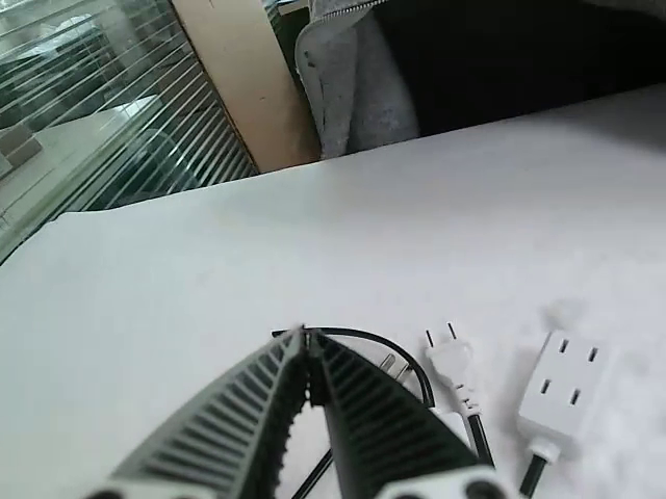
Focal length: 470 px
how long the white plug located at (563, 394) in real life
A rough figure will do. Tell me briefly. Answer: Maybe 0.05 metres.
